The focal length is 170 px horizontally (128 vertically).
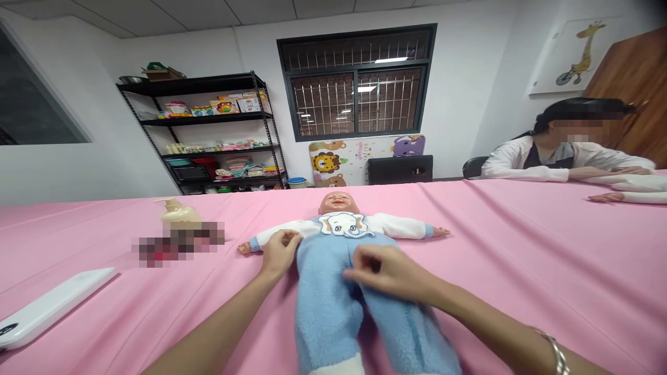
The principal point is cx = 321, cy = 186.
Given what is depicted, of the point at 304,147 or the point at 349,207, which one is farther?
the point at 304,147

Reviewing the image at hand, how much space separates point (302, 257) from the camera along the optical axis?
31.4cm

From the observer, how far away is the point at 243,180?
2.41 m

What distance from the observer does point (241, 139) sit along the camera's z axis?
221.4cm

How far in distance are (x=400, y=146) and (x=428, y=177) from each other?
77.4 centimetres

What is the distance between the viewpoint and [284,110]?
6.731 feet

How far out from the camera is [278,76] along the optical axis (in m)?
1.89

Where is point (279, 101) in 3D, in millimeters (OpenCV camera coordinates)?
(-510, -1363, 1995)

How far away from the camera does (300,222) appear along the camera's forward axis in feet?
1.42

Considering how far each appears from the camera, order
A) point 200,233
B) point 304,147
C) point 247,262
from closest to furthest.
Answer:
point 247,262 → point 200,233 → point 304,147

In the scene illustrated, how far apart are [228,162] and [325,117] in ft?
5.45

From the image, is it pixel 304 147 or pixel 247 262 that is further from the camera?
pixel 304 147

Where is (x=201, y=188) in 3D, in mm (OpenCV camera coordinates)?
(-1929, 30, 2651)

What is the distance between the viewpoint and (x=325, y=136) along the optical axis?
2.25 meters

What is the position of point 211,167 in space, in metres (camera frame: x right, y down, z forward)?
(-1.615, -0.372, 2.427)

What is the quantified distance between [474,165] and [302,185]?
1829 mm

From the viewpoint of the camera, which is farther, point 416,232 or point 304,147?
point 304,147

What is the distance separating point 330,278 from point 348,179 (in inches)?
88.04

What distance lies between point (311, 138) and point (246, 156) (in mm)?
973

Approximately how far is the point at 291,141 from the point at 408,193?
6.284 ft

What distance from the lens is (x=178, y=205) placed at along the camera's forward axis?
1.418 feet

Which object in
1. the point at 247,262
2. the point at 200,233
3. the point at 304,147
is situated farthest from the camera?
the point at 304,147

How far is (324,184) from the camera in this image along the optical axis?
95.07 inches
